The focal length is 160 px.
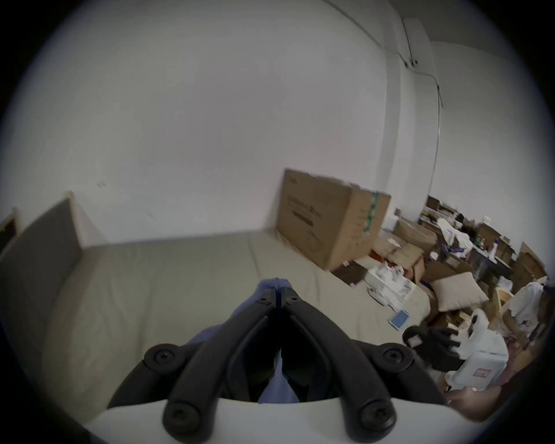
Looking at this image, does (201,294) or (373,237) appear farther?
(373,237)

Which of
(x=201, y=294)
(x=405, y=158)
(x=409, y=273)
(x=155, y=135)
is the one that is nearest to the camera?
(x=201, y=294)

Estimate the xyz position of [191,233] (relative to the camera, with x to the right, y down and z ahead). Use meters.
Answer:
(-0.578, 0.069, 1.008)

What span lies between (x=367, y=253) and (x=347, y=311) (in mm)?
624

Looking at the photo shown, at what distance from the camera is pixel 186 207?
0.93 m

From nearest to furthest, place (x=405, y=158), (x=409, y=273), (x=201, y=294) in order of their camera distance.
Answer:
(x=201, y=294)
(x=409, y=273)
(x=405, y=158)

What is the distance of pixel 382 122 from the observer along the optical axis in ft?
4.69

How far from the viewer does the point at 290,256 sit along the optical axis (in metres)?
0.97

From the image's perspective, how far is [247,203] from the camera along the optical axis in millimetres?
1144

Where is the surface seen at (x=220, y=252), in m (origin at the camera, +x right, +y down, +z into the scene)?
(-0.320, 0.168, 0.877)

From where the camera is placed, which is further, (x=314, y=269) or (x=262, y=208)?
(x=262, y=208)

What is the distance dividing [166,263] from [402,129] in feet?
8.79

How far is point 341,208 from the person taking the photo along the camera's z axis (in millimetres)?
754

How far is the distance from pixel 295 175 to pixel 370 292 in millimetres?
827

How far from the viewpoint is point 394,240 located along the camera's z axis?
1324 millimetres

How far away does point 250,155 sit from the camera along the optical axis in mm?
1014

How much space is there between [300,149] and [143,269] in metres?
1.27

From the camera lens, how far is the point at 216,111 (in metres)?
0.78

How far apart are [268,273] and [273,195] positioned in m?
0.64

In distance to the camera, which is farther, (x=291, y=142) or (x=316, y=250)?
(x=291, y=142)

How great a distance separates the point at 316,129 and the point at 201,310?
1378 mm

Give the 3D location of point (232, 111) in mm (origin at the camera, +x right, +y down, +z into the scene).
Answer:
(-277, -680, 828)

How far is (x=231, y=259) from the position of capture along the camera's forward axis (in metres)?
0.84
